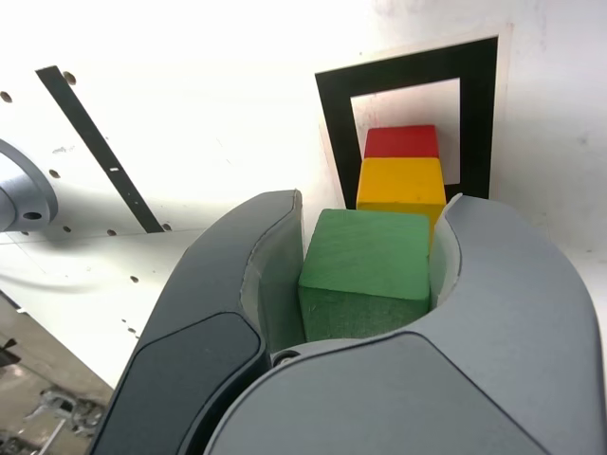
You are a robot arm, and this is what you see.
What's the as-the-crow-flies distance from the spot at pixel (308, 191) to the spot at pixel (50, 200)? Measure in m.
0.238
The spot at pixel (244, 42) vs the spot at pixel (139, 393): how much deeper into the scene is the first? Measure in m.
0.151
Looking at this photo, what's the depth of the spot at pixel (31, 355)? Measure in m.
2.665
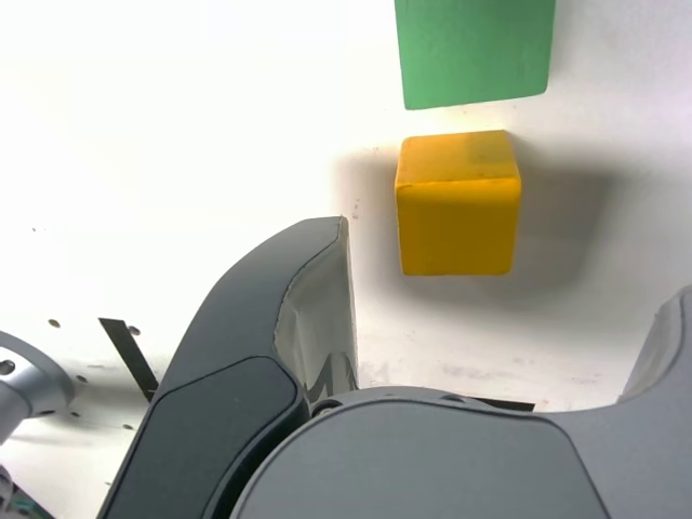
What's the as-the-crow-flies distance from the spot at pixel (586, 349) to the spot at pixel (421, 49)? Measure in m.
0.189
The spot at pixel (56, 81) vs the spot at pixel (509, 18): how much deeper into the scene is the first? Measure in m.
0.077
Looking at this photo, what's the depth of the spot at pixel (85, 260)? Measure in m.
0.251
